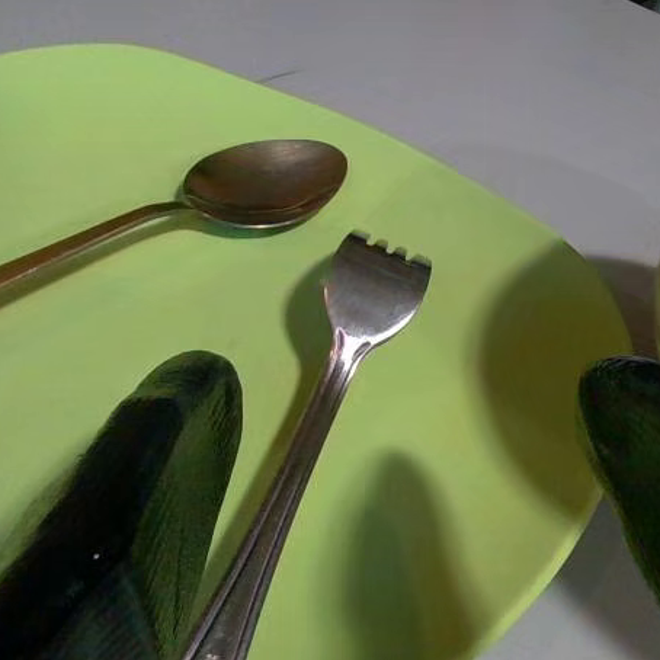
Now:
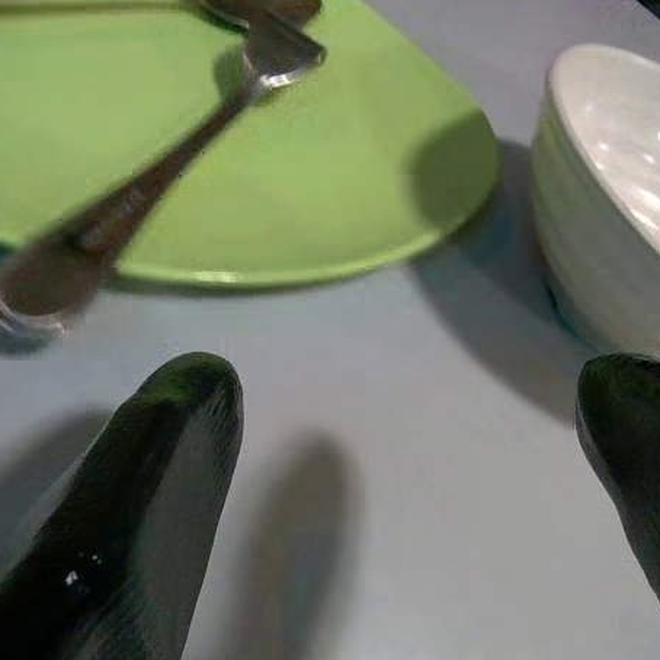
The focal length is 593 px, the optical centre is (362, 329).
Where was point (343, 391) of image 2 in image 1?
out of view
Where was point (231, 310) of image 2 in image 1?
out of view
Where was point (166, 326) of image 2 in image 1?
out of view
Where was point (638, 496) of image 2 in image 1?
on the gripper
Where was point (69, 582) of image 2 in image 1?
on the gripper
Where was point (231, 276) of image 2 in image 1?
out of view
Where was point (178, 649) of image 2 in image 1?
on the gripper
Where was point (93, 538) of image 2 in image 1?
on the gripper
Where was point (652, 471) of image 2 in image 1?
on the gripper
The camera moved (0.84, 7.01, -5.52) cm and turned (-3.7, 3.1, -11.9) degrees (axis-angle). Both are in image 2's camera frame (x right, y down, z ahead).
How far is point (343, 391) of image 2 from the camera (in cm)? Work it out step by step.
In image 1: out of view, so can't triangulate
Depth ≈ 14.7 cm
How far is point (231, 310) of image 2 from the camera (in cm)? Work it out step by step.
In image 1: out of view, so can't triangulate
Depth ≈ 14.6 cm
